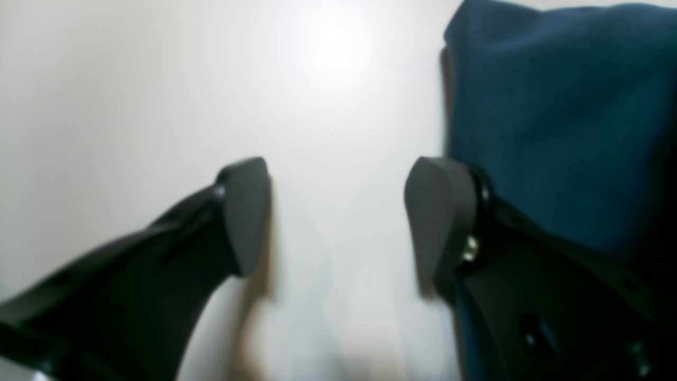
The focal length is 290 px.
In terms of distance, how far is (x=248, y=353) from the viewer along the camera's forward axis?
11.9cm

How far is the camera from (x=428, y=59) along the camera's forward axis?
0.380 ft

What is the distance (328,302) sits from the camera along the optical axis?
117 mm

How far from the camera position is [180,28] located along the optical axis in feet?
0.400

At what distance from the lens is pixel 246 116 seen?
0.120 meters

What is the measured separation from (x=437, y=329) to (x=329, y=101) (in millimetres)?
101

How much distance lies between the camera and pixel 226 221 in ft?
0.259

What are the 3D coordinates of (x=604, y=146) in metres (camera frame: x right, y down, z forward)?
(0.097, -0.018, 0.106)

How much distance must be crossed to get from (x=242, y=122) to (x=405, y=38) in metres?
0.075

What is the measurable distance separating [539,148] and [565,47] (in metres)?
0.038

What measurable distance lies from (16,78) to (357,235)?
6.69 inches

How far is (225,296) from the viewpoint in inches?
4.74

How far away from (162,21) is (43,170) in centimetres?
8.5

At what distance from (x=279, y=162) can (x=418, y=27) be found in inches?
3.10

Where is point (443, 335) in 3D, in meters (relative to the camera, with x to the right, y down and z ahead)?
(0.039, 0.056, 0.113)

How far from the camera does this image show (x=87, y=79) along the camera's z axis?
125mm

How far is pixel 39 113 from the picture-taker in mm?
126

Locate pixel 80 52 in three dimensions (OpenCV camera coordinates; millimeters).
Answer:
(-117, -62, 125)
